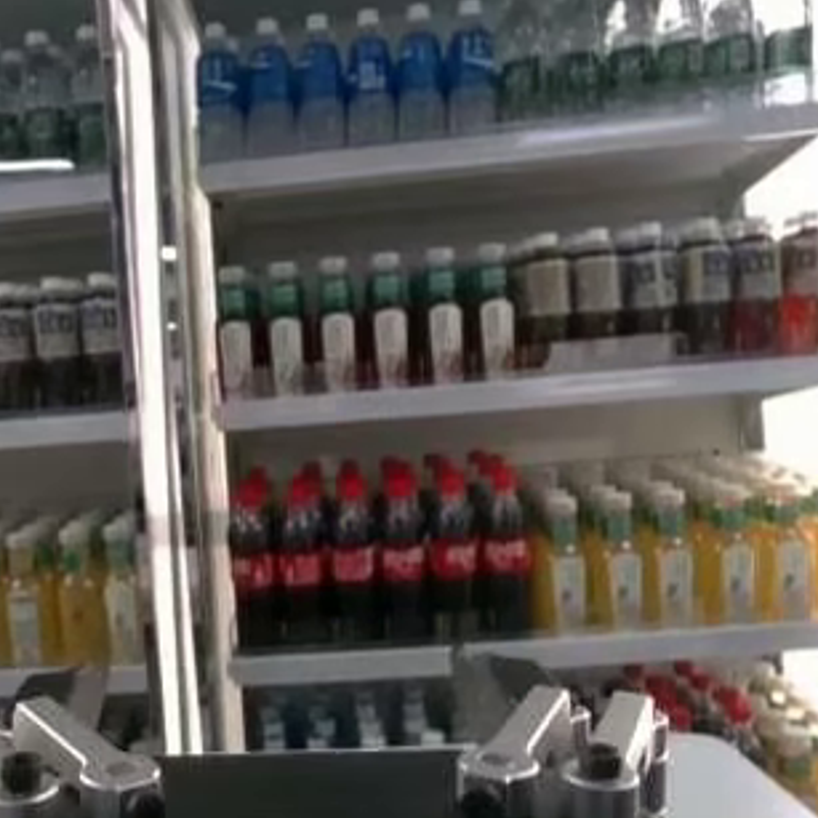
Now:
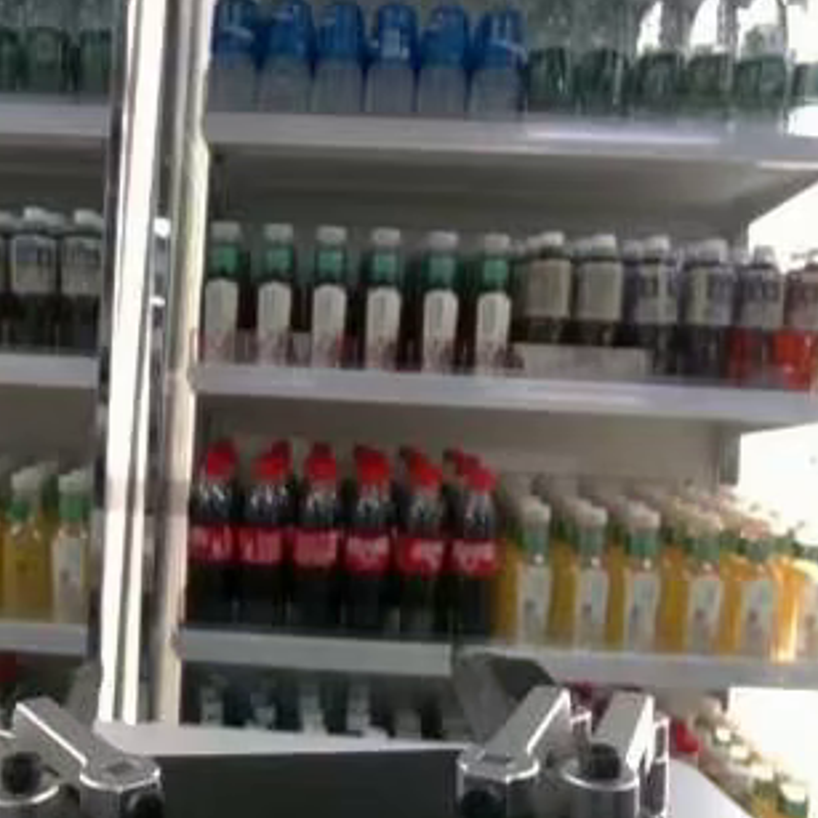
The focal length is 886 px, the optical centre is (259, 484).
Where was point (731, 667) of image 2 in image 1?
[775, 632]
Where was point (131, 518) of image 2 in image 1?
[176, 552]
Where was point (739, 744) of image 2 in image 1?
[794, 705]
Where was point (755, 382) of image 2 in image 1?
[763, 351]
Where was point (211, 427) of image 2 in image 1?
[242, 462]
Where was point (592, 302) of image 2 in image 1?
[591, 295]
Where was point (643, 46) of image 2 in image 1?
[611, 42]
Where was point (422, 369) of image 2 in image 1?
[435, 381]
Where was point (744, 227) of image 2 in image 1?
[735, 203]
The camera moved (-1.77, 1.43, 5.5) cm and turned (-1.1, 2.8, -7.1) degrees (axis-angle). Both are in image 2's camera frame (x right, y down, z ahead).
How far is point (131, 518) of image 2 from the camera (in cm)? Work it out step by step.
Match in image 1: (176, 552)
Lens distortion: small
Corrected for the turn = (176, 552) rotated by (1.1, -2.8, 7.1) degrees = (126, 522)
Disparity in x = 126 − 131 = -5 px, too small to triangulate
Estimated depth ≈ 106.6 cm
